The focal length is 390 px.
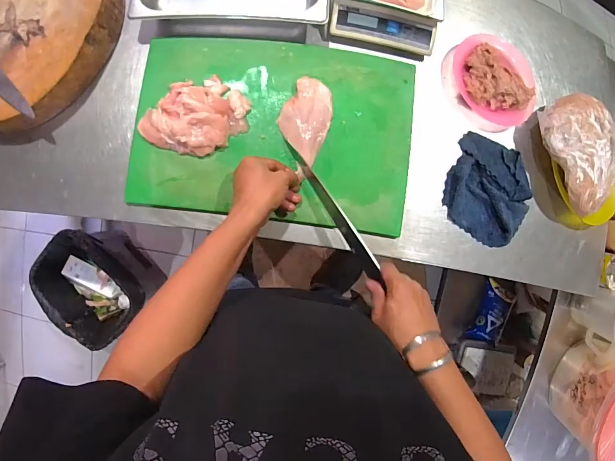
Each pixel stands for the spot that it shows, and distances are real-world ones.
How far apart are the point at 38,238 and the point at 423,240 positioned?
58.82 inches

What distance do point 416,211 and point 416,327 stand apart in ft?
0.740

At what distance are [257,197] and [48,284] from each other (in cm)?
90.7

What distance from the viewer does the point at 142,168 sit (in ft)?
1.895

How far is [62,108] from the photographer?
1.848ft

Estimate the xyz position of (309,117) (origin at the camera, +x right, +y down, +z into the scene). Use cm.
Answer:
(0.7, -17.4, 58.6)

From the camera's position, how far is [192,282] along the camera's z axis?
43.3 cm

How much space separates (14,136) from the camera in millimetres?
546

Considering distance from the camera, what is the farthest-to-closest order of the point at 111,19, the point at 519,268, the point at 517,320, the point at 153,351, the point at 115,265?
1. the point at 517,320
2. the point at 115,265
3. the point at 519,268
4. the point at 111,19
5. the point at 153,351

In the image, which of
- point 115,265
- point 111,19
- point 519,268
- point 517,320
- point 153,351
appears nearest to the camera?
point 153,351

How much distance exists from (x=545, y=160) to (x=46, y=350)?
1841mm

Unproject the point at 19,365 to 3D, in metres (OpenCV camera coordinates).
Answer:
(-1.268, 0.565, 1.320)

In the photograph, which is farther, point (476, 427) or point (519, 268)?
point (519, 268)

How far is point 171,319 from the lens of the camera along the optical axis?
15.94 inches

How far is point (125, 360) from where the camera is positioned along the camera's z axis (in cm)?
37.2

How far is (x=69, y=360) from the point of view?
139.5 centimetres

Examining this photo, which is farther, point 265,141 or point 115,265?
point 115,265

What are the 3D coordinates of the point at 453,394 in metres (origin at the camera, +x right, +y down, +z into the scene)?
(0.186, 0.193, 0.431)

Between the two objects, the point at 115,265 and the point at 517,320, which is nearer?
the point at 115,265

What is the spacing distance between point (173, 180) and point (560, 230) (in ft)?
2.287

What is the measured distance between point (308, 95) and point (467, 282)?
0.996 meters

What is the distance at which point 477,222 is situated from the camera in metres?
0.628

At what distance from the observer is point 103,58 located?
561mm
